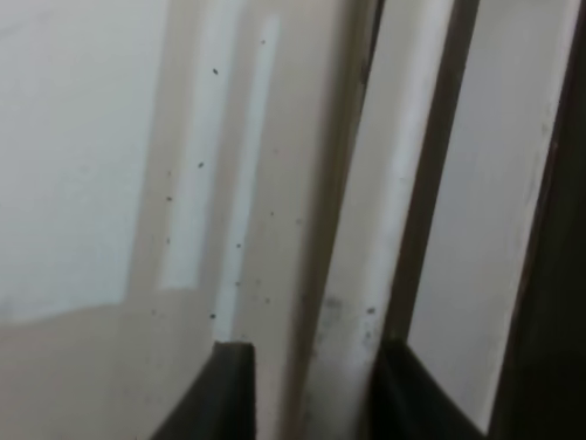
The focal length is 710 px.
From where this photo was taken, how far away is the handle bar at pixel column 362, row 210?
It's 0.104 m away.
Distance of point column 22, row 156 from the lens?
The camera is 0.115 m from point column 22, row 156.
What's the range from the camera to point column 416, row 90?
Maybe 0.102 m.
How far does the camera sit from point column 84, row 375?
The camera is 0.128 m from point column 84, row 375.
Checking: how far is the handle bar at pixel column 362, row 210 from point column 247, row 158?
About 0.042 m apart.
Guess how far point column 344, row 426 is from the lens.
I'd say 0.102 m.
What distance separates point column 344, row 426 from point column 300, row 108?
About 0.068 m apart.
